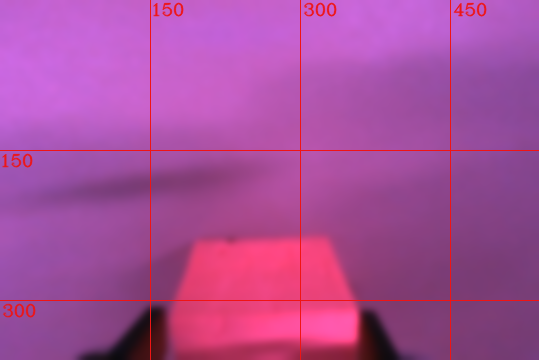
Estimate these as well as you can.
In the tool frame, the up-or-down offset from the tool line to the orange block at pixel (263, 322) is 1.1 in up.
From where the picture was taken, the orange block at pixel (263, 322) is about 4.4 in away.
